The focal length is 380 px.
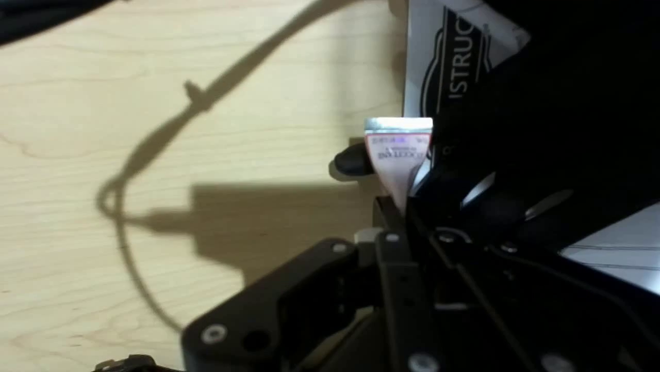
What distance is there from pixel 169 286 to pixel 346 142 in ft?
0.46

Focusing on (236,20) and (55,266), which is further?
(55,266)

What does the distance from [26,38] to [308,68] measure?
14.1 centimetres

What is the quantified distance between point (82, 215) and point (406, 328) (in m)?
0.21

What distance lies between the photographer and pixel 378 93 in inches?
7.51

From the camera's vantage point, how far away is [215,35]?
18.5 centimetres

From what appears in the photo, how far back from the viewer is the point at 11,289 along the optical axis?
0.23 m

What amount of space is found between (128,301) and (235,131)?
13.1 centimetres

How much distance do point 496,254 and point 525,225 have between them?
83 mm

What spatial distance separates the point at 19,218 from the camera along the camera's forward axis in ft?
0.72

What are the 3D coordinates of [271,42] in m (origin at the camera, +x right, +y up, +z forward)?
(-0.030, 0.071, 0.185)

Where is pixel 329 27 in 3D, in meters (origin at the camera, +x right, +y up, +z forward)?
(-0.001, 0.077, 0.182)

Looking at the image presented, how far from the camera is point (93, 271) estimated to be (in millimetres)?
229

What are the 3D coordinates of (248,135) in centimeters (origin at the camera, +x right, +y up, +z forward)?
(-4.4, 2.7, 20.0)

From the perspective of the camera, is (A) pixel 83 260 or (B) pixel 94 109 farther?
(A) pixel 83 260

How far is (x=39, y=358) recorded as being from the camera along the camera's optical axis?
0.824ft

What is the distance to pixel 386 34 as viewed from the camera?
7.18 inches

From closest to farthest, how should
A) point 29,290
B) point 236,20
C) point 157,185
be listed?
point 236,20, point 157,185, point 29,290

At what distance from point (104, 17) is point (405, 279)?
0.19 meters

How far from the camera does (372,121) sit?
0.17 m

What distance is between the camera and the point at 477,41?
17.8cm

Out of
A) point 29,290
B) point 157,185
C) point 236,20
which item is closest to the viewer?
point 236,20

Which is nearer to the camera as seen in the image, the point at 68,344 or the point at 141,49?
the point at 141,49
